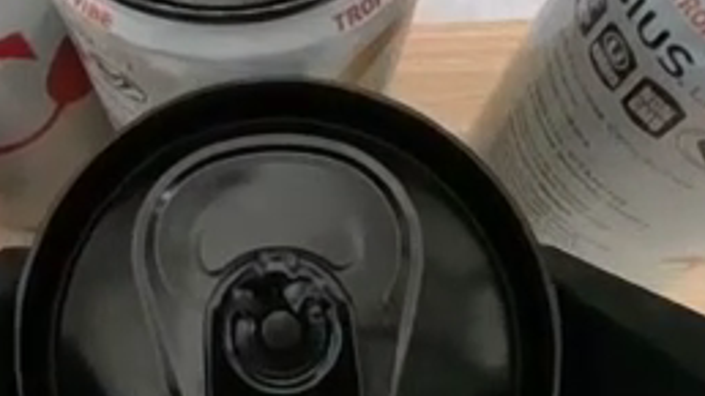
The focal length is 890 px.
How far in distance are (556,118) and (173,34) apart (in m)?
0.08

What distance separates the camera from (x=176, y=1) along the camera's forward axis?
0.334ft

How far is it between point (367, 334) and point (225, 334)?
0.54 inches

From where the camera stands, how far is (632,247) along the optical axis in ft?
0.56

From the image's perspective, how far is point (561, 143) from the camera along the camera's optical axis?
0.513 ft

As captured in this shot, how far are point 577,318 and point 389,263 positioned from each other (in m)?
0.02

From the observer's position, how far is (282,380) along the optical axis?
86 millimetres

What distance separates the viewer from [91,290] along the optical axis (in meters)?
0.09

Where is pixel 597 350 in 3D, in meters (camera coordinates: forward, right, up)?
(0.093, 0.023, -0.015)

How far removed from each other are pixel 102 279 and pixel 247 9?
0.04 meters

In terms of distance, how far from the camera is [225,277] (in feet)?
0.29

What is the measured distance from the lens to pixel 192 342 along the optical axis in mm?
86

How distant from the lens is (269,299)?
0.09m

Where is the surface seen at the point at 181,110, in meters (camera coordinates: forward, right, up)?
(0.089, -0.018, 0.009)
